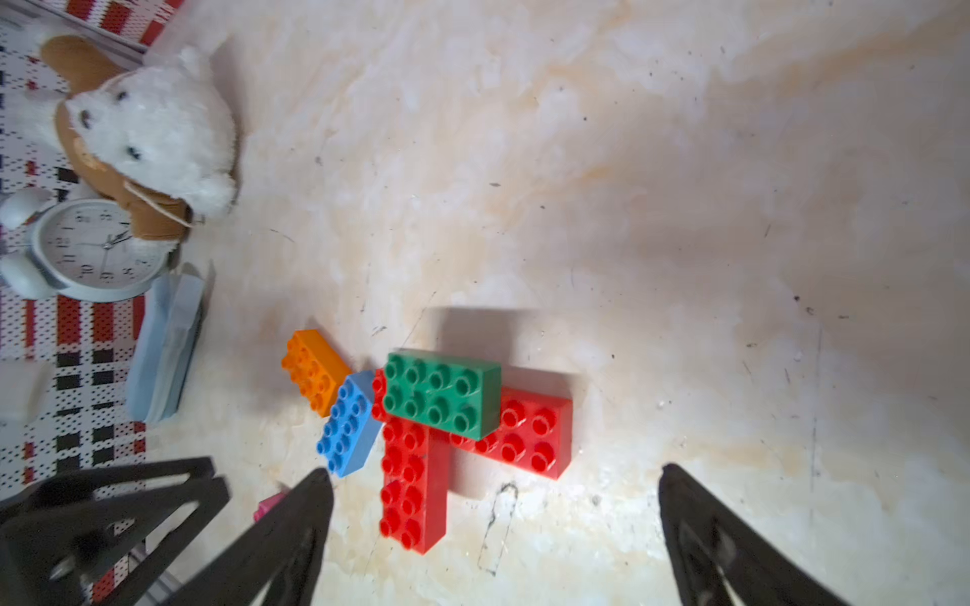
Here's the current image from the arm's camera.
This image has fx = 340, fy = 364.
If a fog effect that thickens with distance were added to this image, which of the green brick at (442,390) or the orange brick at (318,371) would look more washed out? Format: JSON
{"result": "the orange brick"}
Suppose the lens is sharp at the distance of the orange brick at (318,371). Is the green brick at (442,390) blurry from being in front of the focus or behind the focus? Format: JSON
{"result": "in front of the focus"}
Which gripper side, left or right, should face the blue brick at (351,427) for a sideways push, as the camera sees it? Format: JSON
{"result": "left"}
